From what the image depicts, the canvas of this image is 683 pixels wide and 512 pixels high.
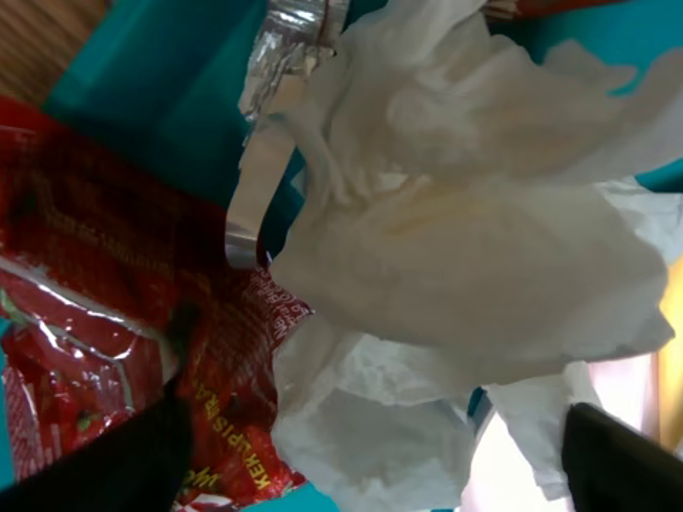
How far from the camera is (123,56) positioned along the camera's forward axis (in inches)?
3.81

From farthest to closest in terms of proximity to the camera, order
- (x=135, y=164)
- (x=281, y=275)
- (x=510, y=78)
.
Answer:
1. (x=135, y=164)
2. (x=281, y=275)
3. (x=510, y=78)

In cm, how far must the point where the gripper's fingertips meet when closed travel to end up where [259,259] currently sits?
4.1

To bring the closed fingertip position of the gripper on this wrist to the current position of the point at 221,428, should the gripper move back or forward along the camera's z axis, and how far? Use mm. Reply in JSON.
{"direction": "forward", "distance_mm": 19}

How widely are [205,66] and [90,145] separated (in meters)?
0.03

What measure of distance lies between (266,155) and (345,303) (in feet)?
0.13

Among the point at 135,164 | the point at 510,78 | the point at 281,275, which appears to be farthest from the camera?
the point at 135,164

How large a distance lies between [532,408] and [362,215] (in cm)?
5.4

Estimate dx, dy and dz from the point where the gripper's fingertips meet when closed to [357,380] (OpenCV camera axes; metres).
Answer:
(-0.004, -0.010, -0.007)

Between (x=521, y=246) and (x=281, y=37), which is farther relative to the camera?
(x=281, y=37)

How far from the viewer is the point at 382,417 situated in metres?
0.10

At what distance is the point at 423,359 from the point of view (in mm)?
85

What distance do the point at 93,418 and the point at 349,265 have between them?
7.9 centimetres

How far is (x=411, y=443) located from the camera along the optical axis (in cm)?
10.1

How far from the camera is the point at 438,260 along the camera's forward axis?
0.07 m

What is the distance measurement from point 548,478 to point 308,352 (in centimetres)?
5.9

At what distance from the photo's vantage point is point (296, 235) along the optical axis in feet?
0.30

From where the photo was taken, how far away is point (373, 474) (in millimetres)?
97

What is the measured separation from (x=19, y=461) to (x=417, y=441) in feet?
0.35

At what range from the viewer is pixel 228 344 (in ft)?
0.37

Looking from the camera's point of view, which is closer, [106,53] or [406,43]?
[406,43]

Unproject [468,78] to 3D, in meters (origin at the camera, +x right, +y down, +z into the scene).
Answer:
(0.019, -0.027, 0.068)

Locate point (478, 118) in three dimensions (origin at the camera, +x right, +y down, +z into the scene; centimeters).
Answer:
(2.1, -2.1, 6.8)

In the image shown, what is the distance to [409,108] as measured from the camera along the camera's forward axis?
0.07 metres

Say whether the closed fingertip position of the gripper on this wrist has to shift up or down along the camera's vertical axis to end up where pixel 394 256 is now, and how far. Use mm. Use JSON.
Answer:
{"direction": "up", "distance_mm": 34}

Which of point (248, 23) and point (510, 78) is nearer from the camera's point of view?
point (510, 78)

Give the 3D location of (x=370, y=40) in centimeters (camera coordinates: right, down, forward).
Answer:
(0.5, -3.7, 7.9)
